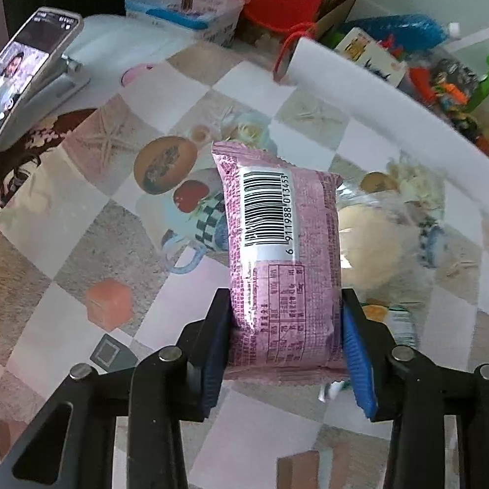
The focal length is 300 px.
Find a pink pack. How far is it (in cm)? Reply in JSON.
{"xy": [282, 219], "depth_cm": 10.8}
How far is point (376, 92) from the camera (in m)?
0.294
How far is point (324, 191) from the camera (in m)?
0.119
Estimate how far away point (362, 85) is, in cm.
29.4
